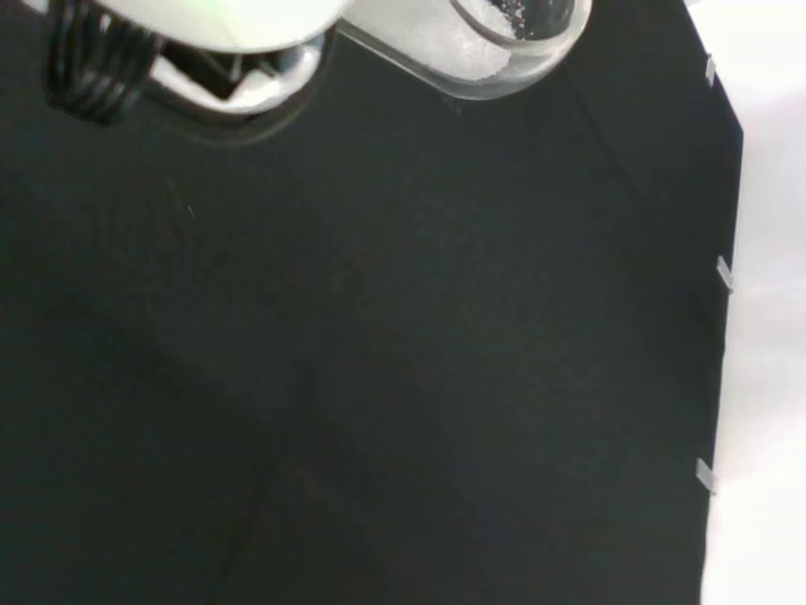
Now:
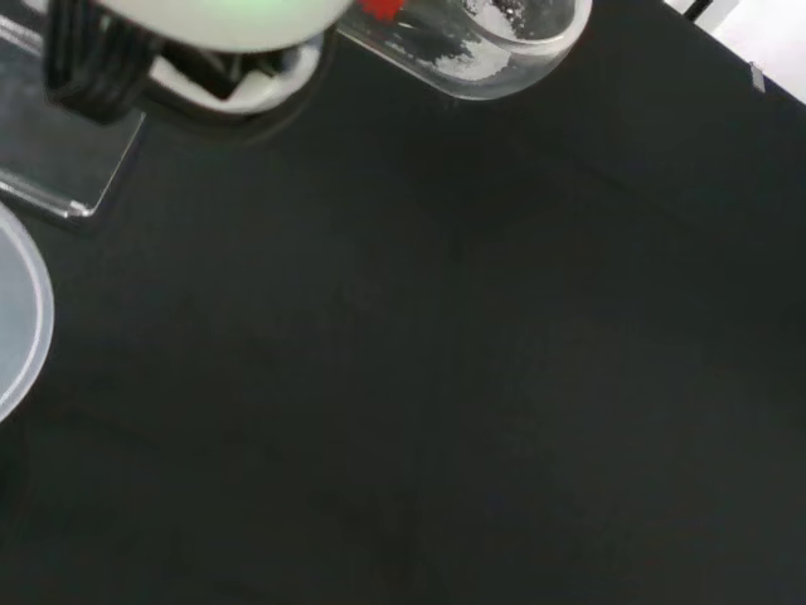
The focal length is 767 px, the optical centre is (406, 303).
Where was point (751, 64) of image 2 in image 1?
[709, 56]
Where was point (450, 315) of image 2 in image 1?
[415, 159]
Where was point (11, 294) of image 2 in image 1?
out of view
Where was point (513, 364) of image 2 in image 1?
[456, 234]
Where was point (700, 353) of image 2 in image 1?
[602, 294]
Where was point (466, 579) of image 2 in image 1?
[362, 420]
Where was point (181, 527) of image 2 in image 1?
[95, 255]
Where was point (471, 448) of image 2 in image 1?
[400, 297]
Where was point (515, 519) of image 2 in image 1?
[419, 381]
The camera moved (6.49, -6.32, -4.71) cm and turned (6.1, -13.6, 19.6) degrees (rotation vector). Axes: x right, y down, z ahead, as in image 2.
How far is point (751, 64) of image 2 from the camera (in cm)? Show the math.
Match in image 1: (709, 56)
Lens distortion: small
Corrected for the turn = (709, 56) rotated by (-6.1, 13.6, -19.6) degrees = (824, -6)
Disparity in x = 824 − 751 = 73 px
Pixels from centre = 824 − 406 = 418 px
Depth = (focal length × move right − pixels from centre × move ahead) / disparity = (767 × 6.49 − 418 × (-4.71)) / 73 = (4977.83 − (-1968.78)) / 73 = 6946.61 / 73 = 95.2 cm
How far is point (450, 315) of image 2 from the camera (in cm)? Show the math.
Match in image 1: (415, 159)
Lens distortion: small
Corrected for the turn = (415, 159) rotated by (-6.1, 13.6, -19.6) degrees = (560, 213)
Disparity in x = 560 − 450 = 110 px
Pixels from centre = 560 − 406 = 154 px
Depth = (focal length × move right − pixels from centre × move ahead) / disparity = (767 × 6.49 − 154 × (-4.71)) / 110 = (4977.83 − (-725.34)) / 110 = 5703.17 / 110 = 51.8 cm
